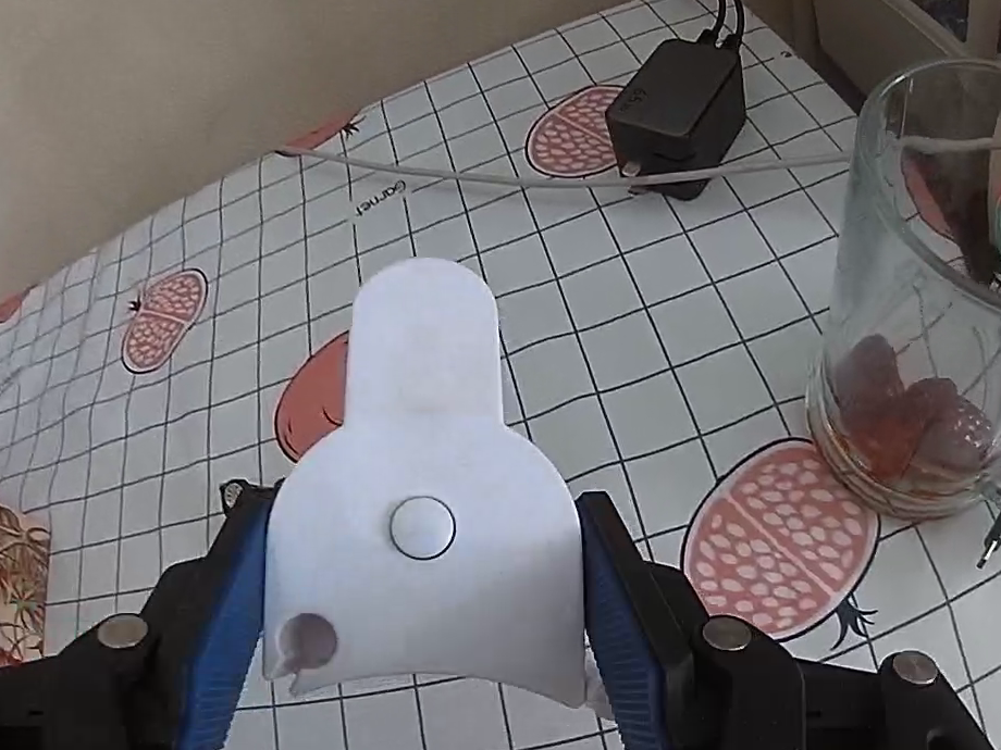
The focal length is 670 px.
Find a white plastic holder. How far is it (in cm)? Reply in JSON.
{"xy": [419, 539], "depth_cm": 10.4}
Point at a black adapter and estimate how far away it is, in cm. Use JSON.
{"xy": [674, 117], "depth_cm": 24.7}
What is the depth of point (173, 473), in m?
0.301
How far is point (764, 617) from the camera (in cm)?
17.1
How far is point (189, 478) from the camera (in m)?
0.295
